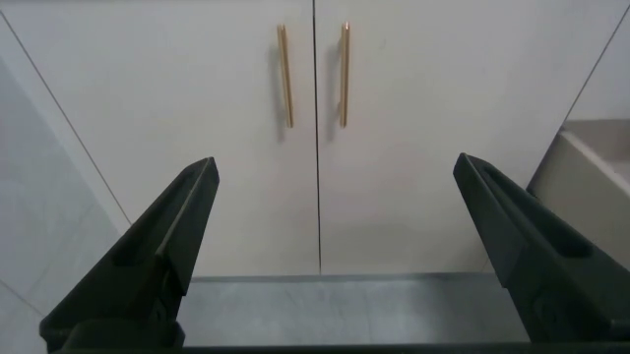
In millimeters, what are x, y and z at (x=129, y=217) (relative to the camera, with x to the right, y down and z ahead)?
(-352, 71, 608)

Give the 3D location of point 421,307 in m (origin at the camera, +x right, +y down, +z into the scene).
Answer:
(0.280, 0.324, 0.807)

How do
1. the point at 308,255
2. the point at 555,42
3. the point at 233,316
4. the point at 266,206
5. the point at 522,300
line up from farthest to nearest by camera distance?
1. the point at 233,316
2. the point at 308,255
3. the point at 266,206
4. the point at 555,42
5. the point at 522,300

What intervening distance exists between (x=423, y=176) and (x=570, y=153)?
23.0 cm

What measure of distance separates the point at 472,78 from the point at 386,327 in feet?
2.005

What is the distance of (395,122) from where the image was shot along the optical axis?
469mm

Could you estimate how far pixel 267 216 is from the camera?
60.2cm

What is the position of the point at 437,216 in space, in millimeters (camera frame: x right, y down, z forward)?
(244, 70, 618)

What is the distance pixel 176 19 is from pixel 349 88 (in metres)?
0.228

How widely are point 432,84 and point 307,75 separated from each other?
0.171m

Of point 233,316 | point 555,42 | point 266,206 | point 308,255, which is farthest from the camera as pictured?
point 233,316

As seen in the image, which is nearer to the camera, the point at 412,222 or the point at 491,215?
the point at 491,215

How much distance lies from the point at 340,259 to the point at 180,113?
1.460 feet

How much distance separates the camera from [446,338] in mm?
751

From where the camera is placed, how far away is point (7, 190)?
444 mm

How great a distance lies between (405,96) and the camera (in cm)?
44.1

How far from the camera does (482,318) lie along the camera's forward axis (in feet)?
2.582

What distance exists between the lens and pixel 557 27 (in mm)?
382

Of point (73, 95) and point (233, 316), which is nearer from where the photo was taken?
point (73, 95)

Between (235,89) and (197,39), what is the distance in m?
0.075

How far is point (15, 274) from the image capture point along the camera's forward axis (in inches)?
17.95

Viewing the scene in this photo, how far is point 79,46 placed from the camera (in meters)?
0.390

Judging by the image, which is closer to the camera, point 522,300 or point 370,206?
point 522,300
